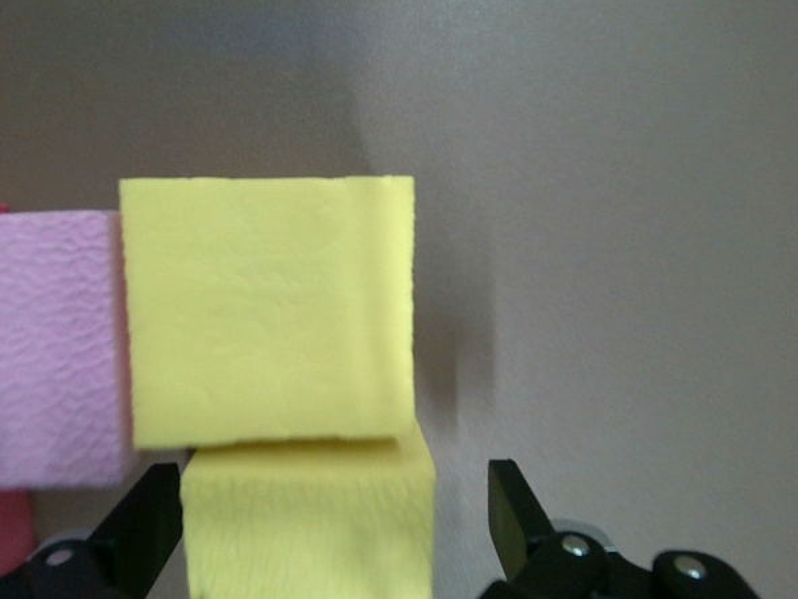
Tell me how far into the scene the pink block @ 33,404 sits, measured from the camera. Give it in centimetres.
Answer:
11.0 cm
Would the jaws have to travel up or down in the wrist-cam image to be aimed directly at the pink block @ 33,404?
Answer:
Up
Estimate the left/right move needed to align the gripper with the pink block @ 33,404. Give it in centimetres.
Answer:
6.2 cm left
